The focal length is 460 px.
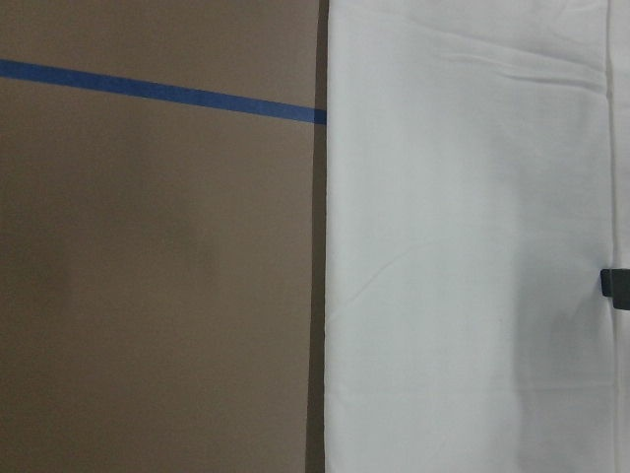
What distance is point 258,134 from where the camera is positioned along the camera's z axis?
0.286 meters

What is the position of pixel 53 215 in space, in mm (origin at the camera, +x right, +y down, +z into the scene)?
(-144, -13, 252)

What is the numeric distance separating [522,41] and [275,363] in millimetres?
298

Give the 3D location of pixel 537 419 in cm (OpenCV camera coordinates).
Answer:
(15.8, 12.8, 32.4)

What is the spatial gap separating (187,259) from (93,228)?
5.4cm

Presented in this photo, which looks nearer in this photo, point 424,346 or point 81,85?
point 81,85

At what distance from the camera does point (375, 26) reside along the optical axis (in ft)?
1.033

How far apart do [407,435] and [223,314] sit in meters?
0.142

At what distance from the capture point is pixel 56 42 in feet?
0.849

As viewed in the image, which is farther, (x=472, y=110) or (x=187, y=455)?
(x=472, y=110)

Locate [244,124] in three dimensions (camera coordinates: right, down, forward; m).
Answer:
(-0.044, -0.071, 0.284)

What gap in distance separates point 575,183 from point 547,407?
168mm

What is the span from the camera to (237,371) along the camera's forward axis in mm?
272

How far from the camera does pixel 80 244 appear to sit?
0.834 feet

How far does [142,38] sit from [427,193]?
0.205 meters

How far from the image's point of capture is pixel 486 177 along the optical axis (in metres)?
0.329

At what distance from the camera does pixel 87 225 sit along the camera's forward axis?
0.839 ft

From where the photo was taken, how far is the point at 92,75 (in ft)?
0.860

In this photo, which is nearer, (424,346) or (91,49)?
(91,49)

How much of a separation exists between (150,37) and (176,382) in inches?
8.01

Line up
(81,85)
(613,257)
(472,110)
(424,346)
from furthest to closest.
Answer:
(613,257) > (472,110) > (424,346) > (81,85)

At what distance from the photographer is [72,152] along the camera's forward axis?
257 millimetres

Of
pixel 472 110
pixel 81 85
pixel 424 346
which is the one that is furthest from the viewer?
pixel 472 110
